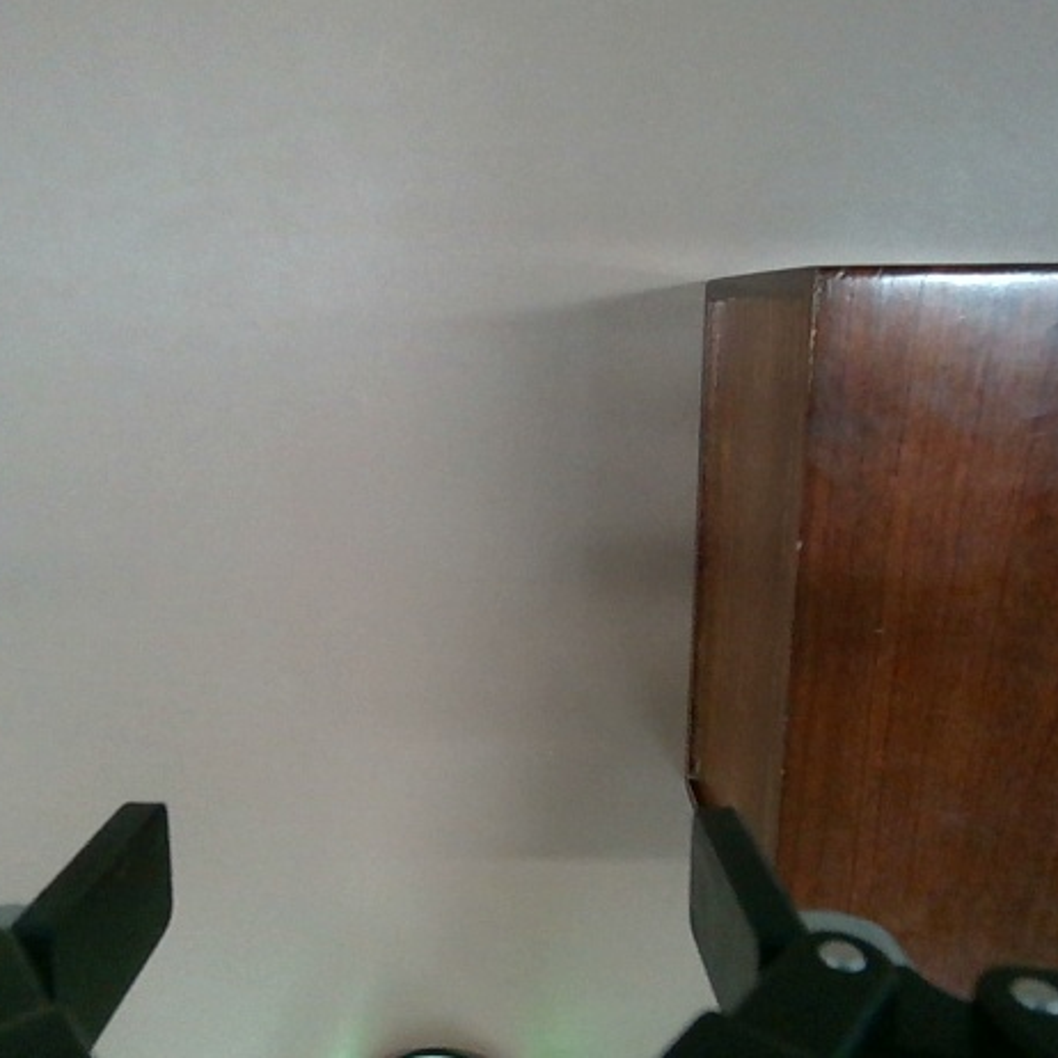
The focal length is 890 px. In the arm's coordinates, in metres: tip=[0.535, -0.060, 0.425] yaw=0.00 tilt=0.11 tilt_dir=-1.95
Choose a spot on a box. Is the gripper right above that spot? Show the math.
Box: at (983, 624)
Going straight down, the gripper lands at: (497, 486)
Offset right in the image ≈ 0.214 m
Offset up in the image ≈ -0.029 m
Image right, in the arm's axes = (cos(yaw), sin(yaw)) = (cos(0.00), sin(0.00)) = (1.000, 0.000)
Image up, in the arm's axes = (-sin(yaw), cos(yaw)) = (0.000, 1.000)
Move = offset right × image right + offset up × image up = 0.214 × (1.000, 0.000) + (-0.029) × (0.000, 1.000) = (0.214, -0.029) m
New position = tip + move = (0.535, -0.060) + (0.214, -0.029) = (0.749, -0.089) m
Length of the move = √(0.214² + (-0.029)²) = 0.216 m
Lined up (within 0.02 m)? 0.216 ≥ 0.02, so no
